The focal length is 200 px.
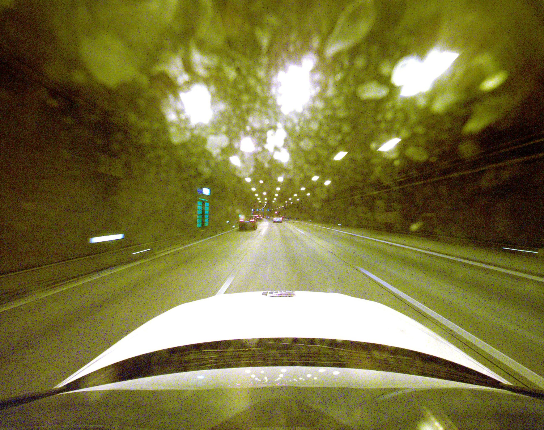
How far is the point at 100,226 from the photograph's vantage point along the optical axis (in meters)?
7.31

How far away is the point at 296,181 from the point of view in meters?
21.4

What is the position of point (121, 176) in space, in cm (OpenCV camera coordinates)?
(-625, -150, 826)

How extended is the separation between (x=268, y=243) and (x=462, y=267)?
798 centimetres

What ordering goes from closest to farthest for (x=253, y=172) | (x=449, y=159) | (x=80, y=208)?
(x=80, y=208)
(x=449, y=159)
(x=253, y=172)

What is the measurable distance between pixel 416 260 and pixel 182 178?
1351cm

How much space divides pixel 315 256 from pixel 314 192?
24065mm

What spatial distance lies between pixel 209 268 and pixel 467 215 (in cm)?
1264

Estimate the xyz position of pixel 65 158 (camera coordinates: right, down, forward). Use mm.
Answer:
(-6250, -1613, 6038)

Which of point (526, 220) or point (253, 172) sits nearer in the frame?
point (526, 220)

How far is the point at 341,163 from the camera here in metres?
13.8

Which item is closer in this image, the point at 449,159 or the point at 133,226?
the point at 133,226

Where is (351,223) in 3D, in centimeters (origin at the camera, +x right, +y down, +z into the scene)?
(963, 120, 2590)

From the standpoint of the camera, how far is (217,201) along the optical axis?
73.1 feet

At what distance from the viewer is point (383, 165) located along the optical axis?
45.5ft

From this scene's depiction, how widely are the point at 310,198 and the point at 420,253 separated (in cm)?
3438

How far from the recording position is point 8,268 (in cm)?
479

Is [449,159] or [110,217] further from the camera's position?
[449,159]

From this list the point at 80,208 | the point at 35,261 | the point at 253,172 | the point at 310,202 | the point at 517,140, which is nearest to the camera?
the point at 35,261

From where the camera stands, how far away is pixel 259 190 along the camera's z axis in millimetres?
29936

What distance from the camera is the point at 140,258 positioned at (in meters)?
7.56

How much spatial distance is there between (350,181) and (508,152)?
489 inches

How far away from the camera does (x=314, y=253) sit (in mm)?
7977
